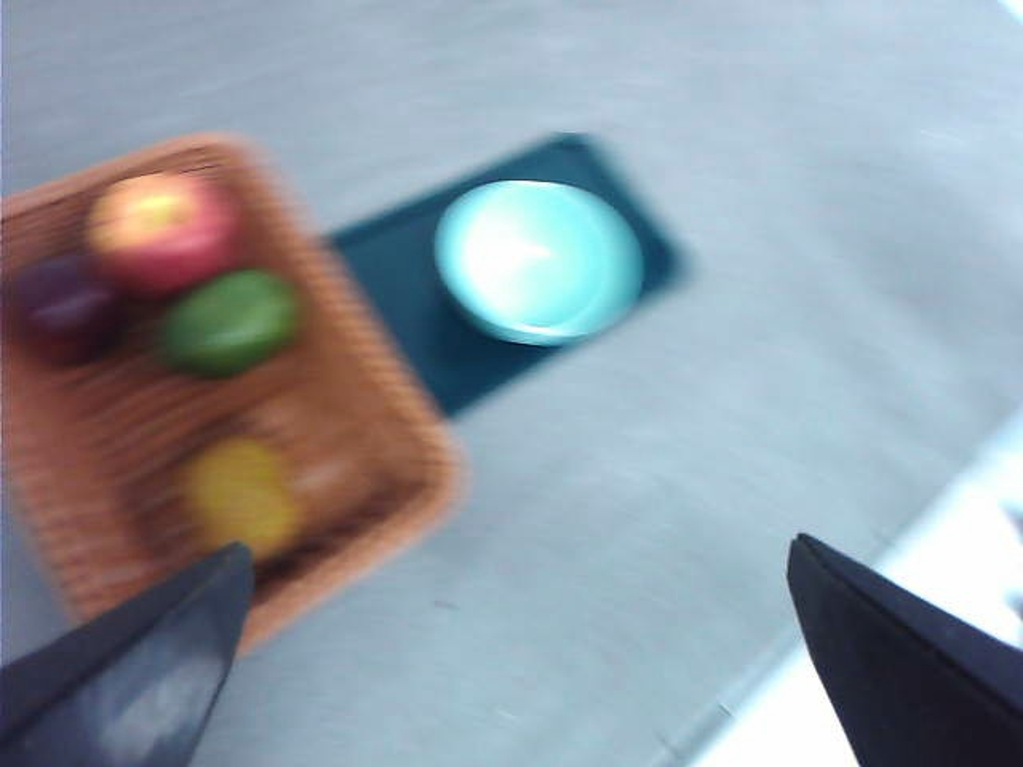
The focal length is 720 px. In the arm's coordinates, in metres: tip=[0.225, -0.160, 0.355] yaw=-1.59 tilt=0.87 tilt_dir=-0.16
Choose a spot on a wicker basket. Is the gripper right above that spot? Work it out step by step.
Wicker basket: at (101, 432)
Going straight down, the gripper lands at: (425, 717)
Error right in the image ≈ -0.200 m
Error up in the image ≈ 0.149 m
Image right, in the arm's axes = (cos(yaw), sin(yaw)) = (cos(-1.59), sin(-1.59)) = (-0.019, -1.000)
Image up, in the arm's axes = (-sin(yaw), cos(yaw)) = (1.000, -0.019)
Move = error right × image right + error up × image up = -0.200 × (-0.019, -1.000) + 0.149 × (1.000, -0.019) = (0.153, 0.197) m
New position = tip + move = (0.225, -0.160) + (0.153, 0.197) = (0.378, 0.037) m
Distance to move = √(0.153² + 0.197²) = 0.249 m
Lined up (within 0.02 m)? 0.249 ≥ 0.02, so no
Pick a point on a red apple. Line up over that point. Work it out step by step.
Red apple: at (162, 230)
Going straight down, the gripper lands at: (425, 717)
Error right in the image ≈ -0.169 m
Error up in the image ≈ 0.243 m
Image right, in the arm's axes = (cos(yaw), sin(yaw)) = (cos(-1.59), sin(-1.59)) = (-0.019, -1.000)
Image up, in the arm's axes = (-sin(yaw), cos(yaw)) = (1.000, -0.019)
Move = error right × image right + error up × image up = -0.169 × (-0.019, -1.000) + 0.243 × (1.000, -0.019) = (0.246, 0.164) m
New position = tip + move = (0.225, -0.160) + (0.246, 0.164) = (0.471, 0.004) m
Distance to move = √(0.246² + 0.164²) = 0.296 m
Lined up to begin with (within 0.02 m)? 0.296 ≥ 0.02, so no
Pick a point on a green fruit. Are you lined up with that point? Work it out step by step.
Green fruit: at (240, 318)
Going straight down, the gripper lands at: (425, 717)
Error right in the image ≈ -0.124 m
Error up in the image ≈ 0.204 m
Image right, in the arm's axes = (cos(yaw), sin(yaw)) = (cos(-1.59), sin(-1.59)) = (-0.019, -1.000)
Image up, in the arm's axes = (-sin(yaw), cos(yaw)) = (1.000, -0.019)
Move = error right × image right + error up × image up = -0.124 × (-0.019, -1.000) + 0.204 × (1.000, -0.019) = (0.206, 0.120) m
New position = tip + move = (0.225, -0.160) + (0.206, 0.120) = (0.431, -0.040) m
Distance to move = √(0.206² + 0.120²) = 0.238 m
Lined up (within 0.02 m)? 0.238 ≥ 0.02, so no
